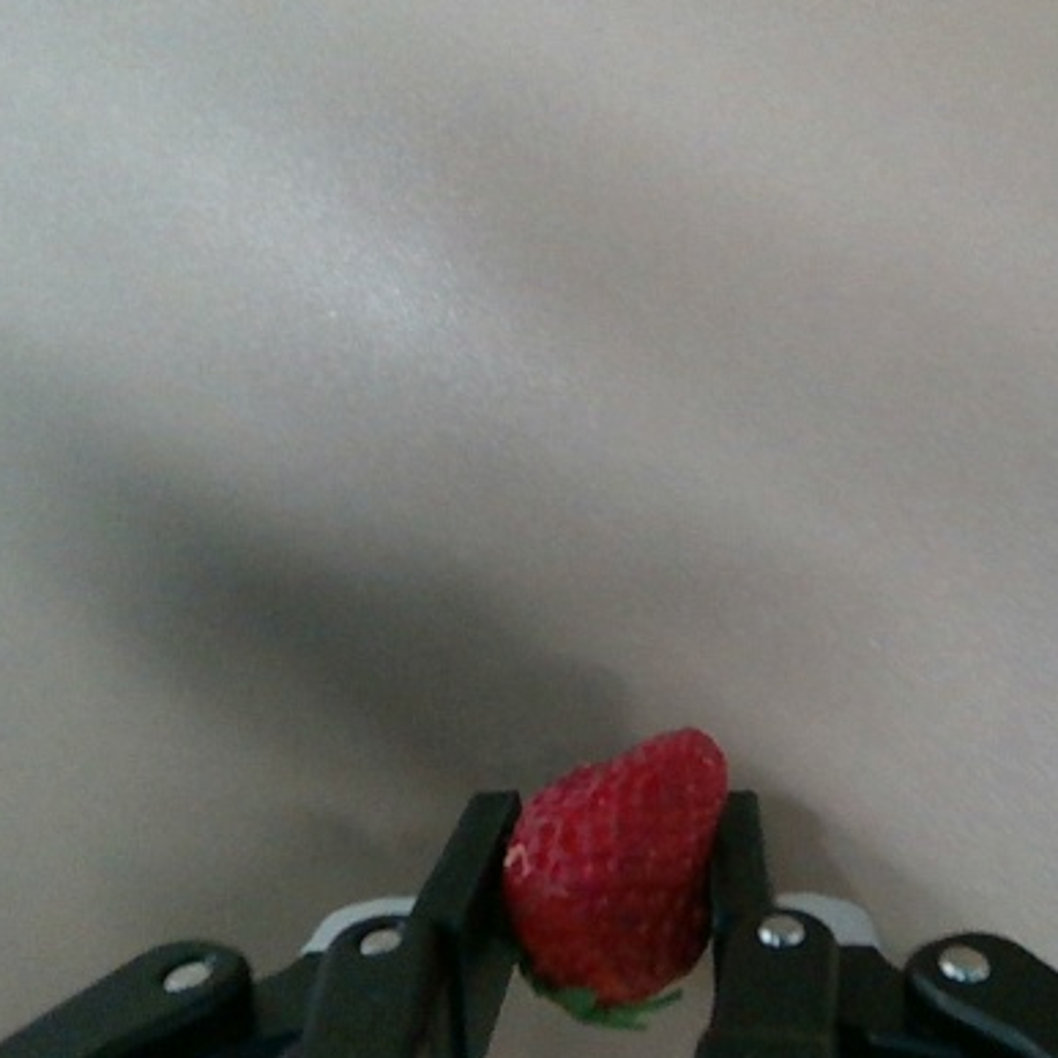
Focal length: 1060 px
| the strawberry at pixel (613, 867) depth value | 128 millimeters |
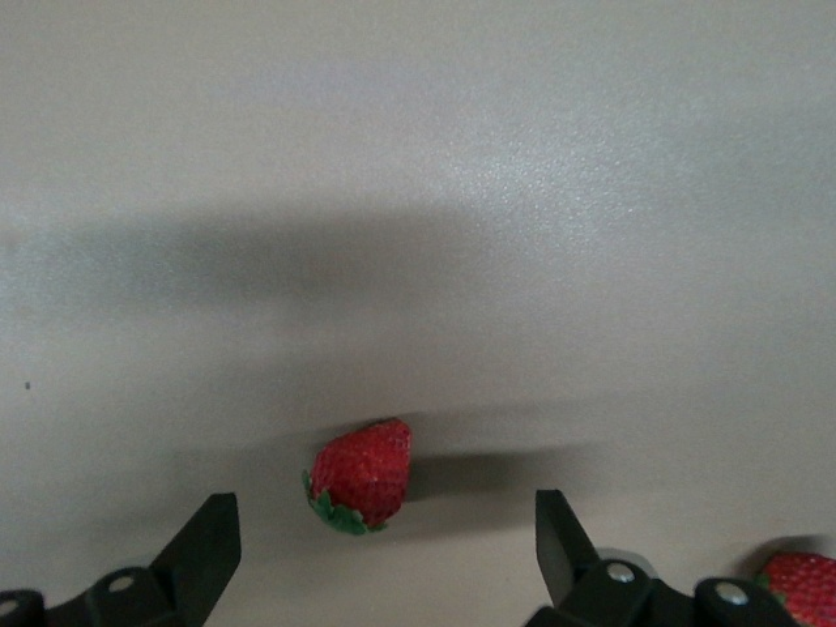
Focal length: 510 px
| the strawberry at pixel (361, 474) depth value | 156 millimeters |
